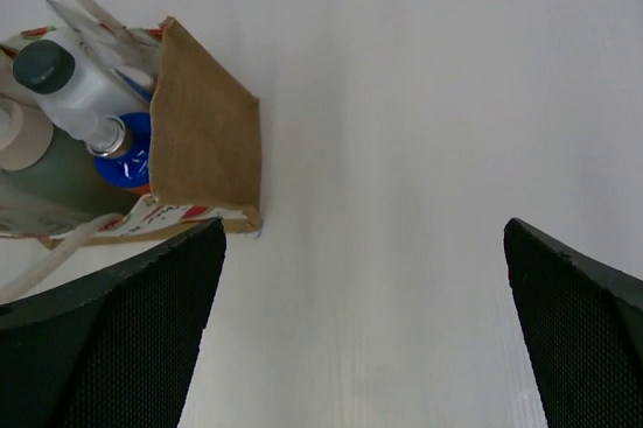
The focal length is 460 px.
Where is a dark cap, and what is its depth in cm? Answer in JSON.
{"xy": [42, 65], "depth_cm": 29.6}
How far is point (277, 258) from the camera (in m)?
0.416
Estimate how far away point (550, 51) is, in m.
0.442
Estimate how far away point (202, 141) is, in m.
0.354
